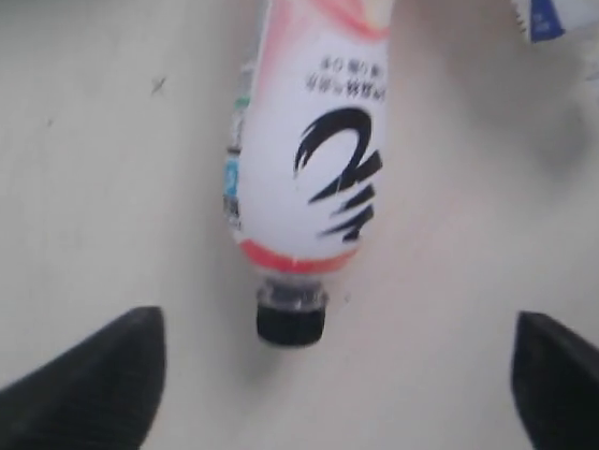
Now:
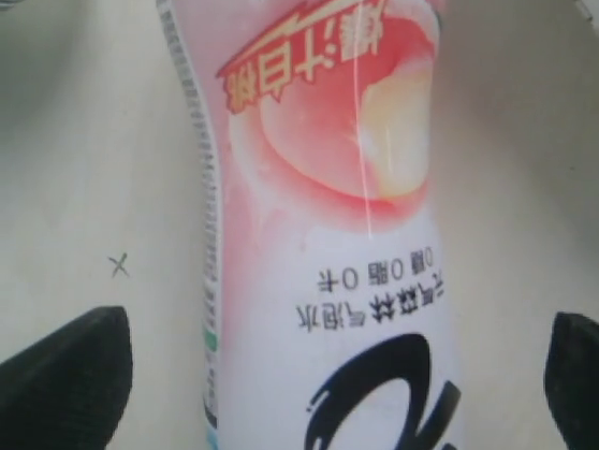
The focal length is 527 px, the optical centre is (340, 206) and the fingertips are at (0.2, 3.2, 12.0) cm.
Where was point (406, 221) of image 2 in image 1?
[373, 44]
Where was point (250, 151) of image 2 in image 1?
out of view
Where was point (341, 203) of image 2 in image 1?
[343, 19]
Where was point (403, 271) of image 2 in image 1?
[366, 71]
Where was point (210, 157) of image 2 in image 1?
out of view
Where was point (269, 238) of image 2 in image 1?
[298, 33]
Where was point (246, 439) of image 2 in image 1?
[261, 152]
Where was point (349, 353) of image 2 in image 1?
[330, 107]
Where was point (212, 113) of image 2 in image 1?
out of view
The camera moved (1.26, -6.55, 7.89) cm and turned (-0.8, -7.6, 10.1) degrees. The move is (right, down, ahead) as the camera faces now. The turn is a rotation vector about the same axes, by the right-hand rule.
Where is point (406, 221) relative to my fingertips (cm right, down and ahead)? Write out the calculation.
Match in image 1: (373, 44)
Lens distortion: small
Corrected for the turn = (373, 44) rotated by (0.8, 7.6, -10.1) degrees = (414, 24)
Parallax in y = 24 − 221 = -197 px
Pixels from centre = 24 − 206 = -182 px
Depth = (focal length × move down − pixels from centre × move ahead) ÷ parallax = (527 × (-6.55) − (-182) × 7.89) ÷ (-197) = (-3451.85 − (-1435.98)) ÷ (-197) = -2015.87 ÷ (-197) = 10.2 cm
Right of the camera = (x − centre x) × depth ÷ focal length = (406 − 340) × 10.2 ÷ 527 = 1.3 cm
Down from the camera = (y − centre y) × depth ÷ focal length = (221 − 206) × 10.2 ÷ 527 = 0.3 cm
Offset = (right, down, depth) − fingertips = (1.3, 0.3, 10.2) − (0.2, 3.2, 12.0) = (1.1, -2.9, -1.8) cm
Would closing now pinch that exact spot? no
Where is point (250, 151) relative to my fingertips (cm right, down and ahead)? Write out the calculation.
Match in image 1: out of view, so can't triangulate
Estimated depth ≈ 10.1 cm
Right of the camera = (x − centre x) × depth ÷ focal length = (250 − 340) × 10.1 ÷ 527 = -1.7 cm
Down from the camera = (y − centre y) × depth ÷ focal length = (151 − 206) × 10.1 ÷ 527 = -1.1 cm
Offset = (right, down, depth) − fingertips = (-1.7, -1.1, 10.1) − (0.2, 3.2, 12.0) = (-1.9, -4.3, -1.9) cm
Would closing now pinch that exact spot? no
